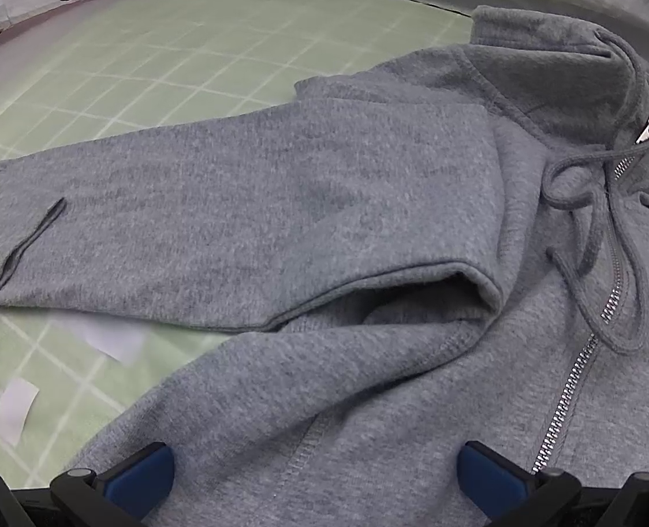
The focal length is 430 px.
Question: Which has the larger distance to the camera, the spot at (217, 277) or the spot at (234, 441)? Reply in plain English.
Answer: Comparing the spot at (234, 441) and the spot at (217, 277), the more distant object is the spot at (217, 277).

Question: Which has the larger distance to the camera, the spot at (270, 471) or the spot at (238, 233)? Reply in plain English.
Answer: Comparing the spot at (238, 233) and the spot at (270, 471), the more distant object is the spot at (238, 233).

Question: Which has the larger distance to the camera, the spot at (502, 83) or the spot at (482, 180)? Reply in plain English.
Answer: Comparing the spot at (482, 180) and the spot at (502, 83), the more distant object is the spot at (502, 83).

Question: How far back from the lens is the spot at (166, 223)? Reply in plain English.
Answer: The range from the camera to the spot at (166, 223) is 20.3 cm.

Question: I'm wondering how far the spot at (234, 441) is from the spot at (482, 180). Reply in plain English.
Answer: The direct distance between the spot at (482, 180) and the spot at (234, 441) works out to 14.3 cm.

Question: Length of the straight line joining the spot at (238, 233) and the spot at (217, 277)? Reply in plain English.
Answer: The 3D distance between the spot at (238, 233) and the spot at (217, 277) comes to 2.6 cm.

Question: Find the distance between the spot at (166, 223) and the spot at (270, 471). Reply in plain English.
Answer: distance from the spot at (166, 223) to the spot at (270, 471) is roughly 13.4 cm

